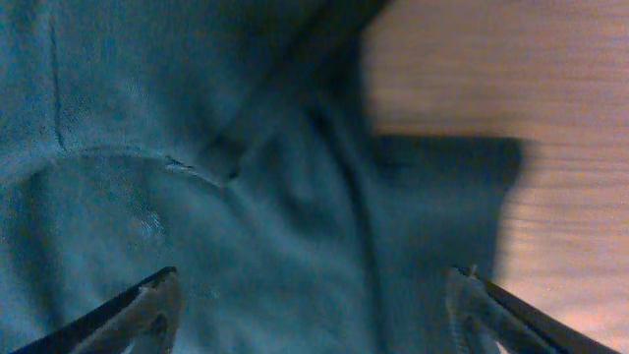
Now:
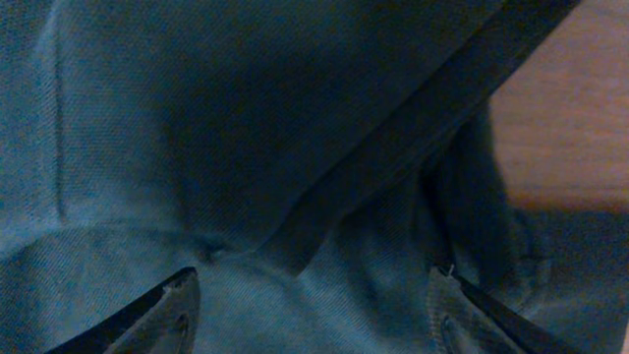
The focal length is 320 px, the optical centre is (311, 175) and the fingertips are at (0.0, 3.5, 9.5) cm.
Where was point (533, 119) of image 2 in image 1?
[402, 69]
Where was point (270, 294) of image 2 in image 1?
[219, 209]
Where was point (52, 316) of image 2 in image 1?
[59, 228]
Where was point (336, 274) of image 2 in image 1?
[264, 189]
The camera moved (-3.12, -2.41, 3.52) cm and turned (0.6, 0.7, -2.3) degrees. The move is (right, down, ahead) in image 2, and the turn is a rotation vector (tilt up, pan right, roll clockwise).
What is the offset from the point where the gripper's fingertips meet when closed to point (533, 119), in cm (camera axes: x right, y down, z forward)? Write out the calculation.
Match in image 1: (402, 69)
Lens distortion: small
Without the rotation = (402, 69) rotated by (-0.6, -0.7, 2.3) degrees = (402, 77)
Parallax in x = 402 - 533 = -131 px
Pixels from centre = 402 - 311 = 91 px
Depth = (focal length * move right - pixels from centre * move ahead) / parallax = (320 * (-3.12) - 91 * 3.52) / (-131) = (-998.4 - 320.32) / (-131) = -1318.72 / (-131) = 10.1 cm
Right of the camera = (x - centre x) * depth / focal length = (533 - 311) * 10.1 / 320 = 7.0 cm
Down from the camera = (y - centre y) * depth / focal length = (119 - 175) * 10.1 / 320 = -1.8 cm
From the fingertips = (right, down, depth) - fingertips = (7.0, -1.8, 10.1) - (0.0, 3.5, 9.5) = (7.0, -5.3, 0.6) cm
Is that point where the fingertips would close? no
